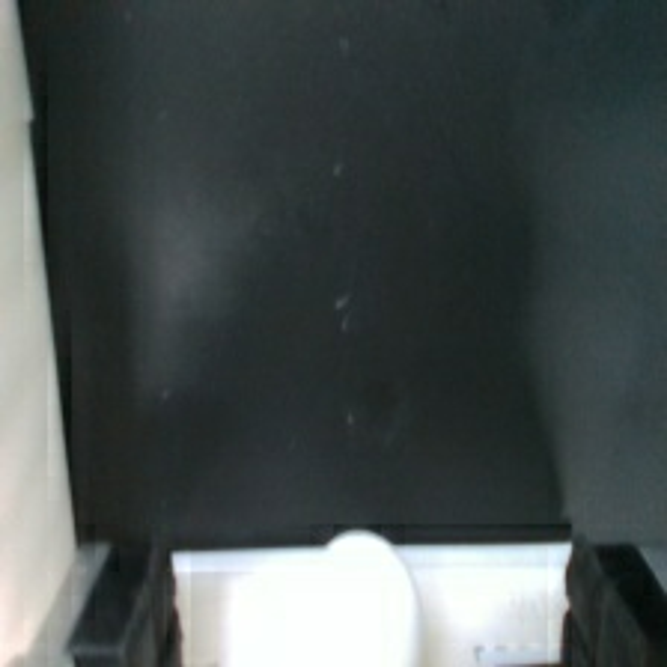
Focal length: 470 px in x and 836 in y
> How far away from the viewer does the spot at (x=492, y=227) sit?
Looks like 9.4 cm.
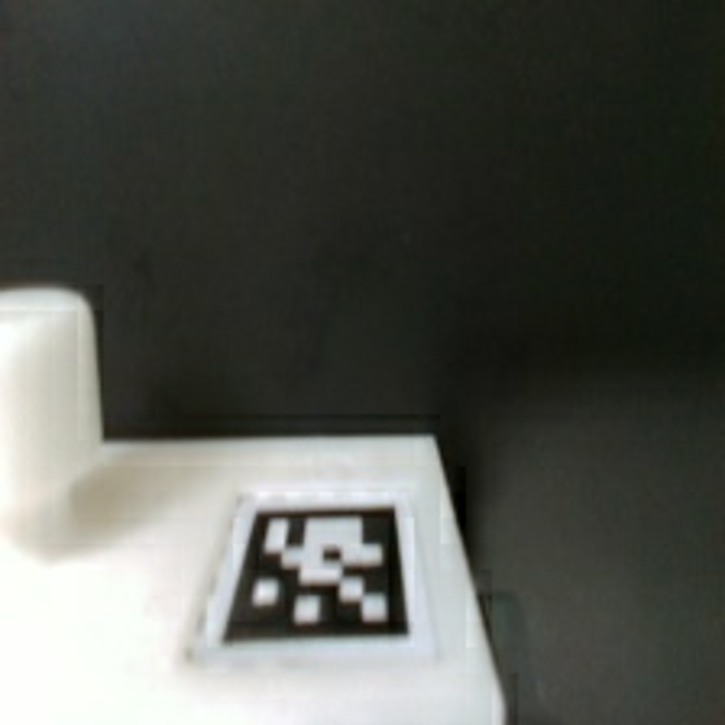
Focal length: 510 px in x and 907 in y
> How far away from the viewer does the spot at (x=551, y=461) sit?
Looks like 9.0 cm.
